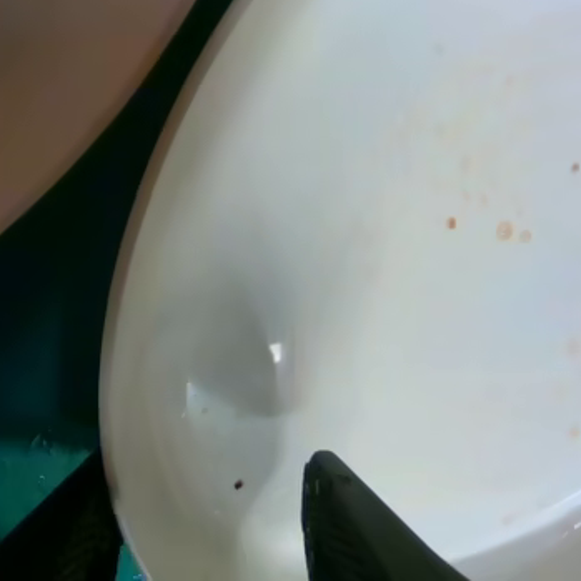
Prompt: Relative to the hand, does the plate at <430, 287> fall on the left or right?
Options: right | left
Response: right

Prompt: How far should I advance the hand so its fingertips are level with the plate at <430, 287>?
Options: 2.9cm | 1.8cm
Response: 2.9cm

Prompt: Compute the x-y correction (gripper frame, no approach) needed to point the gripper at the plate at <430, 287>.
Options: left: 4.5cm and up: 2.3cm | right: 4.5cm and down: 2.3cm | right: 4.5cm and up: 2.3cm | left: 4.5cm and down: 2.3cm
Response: right: 4.5cm and up: 2.3cm

